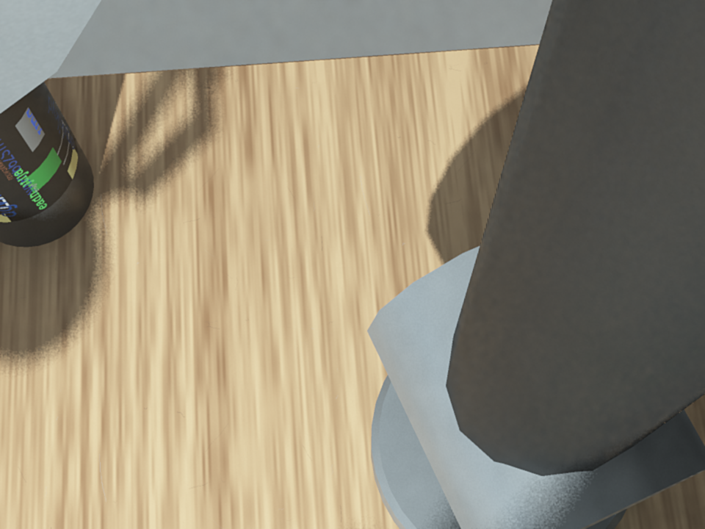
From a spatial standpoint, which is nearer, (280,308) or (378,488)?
(378,488)

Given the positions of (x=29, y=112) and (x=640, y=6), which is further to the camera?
(x=29, y=112)

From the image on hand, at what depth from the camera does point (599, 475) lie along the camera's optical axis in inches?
16.01

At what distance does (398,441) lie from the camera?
0.558 metres

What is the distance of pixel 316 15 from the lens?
4.689ft

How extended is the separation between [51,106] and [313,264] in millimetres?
174

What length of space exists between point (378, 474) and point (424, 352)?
135 mm

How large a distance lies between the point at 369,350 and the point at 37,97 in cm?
22.9

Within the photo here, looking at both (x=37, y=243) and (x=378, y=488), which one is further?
(x=37, y=243)

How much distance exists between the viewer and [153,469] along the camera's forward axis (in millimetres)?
589

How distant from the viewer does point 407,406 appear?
46.5 cm

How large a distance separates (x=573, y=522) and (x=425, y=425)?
0.077 meters

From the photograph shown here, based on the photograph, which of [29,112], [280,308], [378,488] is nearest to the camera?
[29,112]

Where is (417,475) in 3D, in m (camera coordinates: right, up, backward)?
(0.034, -0.110, -0.552)

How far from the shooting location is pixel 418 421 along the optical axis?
459 mm

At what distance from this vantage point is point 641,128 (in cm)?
16.9

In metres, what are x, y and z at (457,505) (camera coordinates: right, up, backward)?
(0.044, -0.101, -0.447)

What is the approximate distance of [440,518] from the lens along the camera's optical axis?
0.545 meters

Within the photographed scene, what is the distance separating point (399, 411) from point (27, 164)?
0.234 metres

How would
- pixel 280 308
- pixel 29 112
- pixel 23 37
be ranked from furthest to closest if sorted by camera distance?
pixel 280 308, pixel 29 112, pixel 23 37

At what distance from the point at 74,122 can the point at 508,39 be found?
34.25 inches

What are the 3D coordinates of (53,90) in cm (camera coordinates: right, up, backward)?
(-18.9, 11.0, -67.0)

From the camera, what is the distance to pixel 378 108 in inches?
26.16
